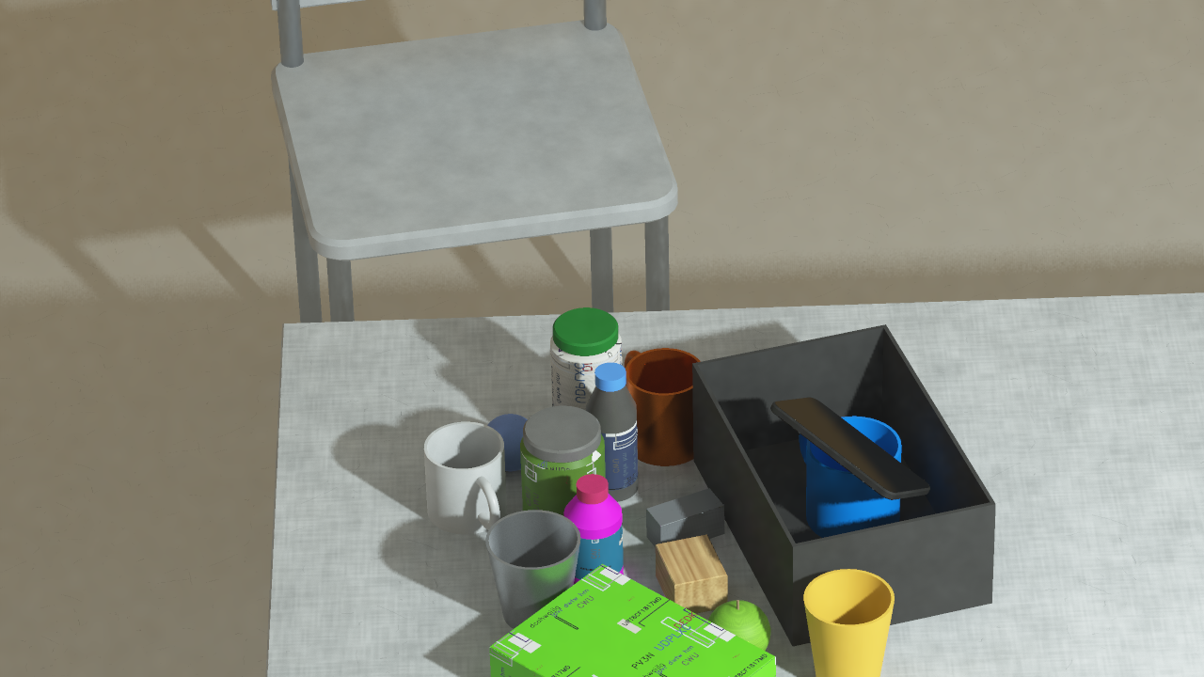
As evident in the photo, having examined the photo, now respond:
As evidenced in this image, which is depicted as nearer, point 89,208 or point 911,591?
point 911,591

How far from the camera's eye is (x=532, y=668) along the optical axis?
166.80 inches

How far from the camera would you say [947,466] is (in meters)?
4.427

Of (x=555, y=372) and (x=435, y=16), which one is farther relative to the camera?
(x=435, y=16)

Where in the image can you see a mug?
(662, 404)

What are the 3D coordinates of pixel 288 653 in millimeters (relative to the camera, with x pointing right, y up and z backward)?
(-295, -296, -4351)

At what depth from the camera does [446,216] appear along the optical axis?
5423 mm

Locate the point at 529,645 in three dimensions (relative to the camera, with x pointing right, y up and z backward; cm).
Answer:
(-6.7, -28.3, -426.3)

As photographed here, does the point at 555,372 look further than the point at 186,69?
No

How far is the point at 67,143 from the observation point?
639.2cm

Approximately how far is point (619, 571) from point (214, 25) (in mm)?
2384

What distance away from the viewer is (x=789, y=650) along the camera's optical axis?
14.234 ft

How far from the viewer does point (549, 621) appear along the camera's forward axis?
4.289 m

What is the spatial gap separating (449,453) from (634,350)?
223mm

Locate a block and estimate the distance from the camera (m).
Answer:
(691,574), 4.368 m

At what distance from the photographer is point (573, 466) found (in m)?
4.415

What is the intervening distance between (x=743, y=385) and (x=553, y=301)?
1551mm

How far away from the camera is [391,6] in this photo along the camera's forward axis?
6.661 metres

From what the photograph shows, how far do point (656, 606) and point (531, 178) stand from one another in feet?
4.151
